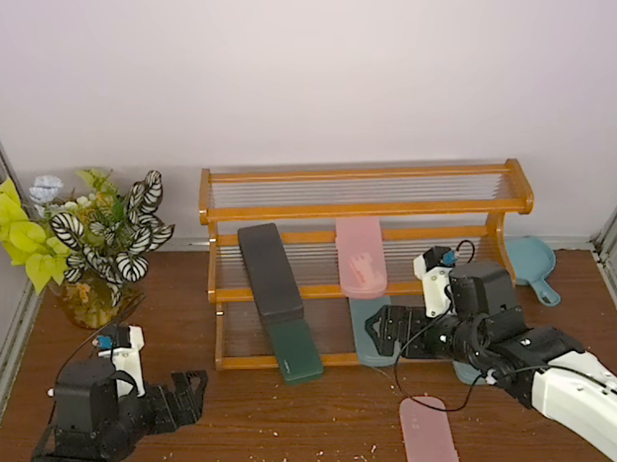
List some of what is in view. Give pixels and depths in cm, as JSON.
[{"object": "dark green pencil case", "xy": [298, 355], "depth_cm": 103.0}, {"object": "black pencil case", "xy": [278, 295], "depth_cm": 94.2}, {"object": "potted plant in vase", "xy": [85, 246], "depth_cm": 88.0}]
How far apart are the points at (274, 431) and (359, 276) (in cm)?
28.6
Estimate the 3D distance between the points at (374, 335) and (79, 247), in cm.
45.3
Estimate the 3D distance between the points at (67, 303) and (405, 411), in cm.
62.3
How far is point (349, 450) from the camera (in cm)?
94.6
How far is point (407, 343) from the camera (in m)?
0.759
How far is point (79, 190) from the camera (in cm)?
101.3
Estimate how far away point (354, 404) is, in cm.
100.5
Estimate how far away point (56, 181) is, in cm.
97.3
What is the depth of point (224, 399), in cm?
101.6
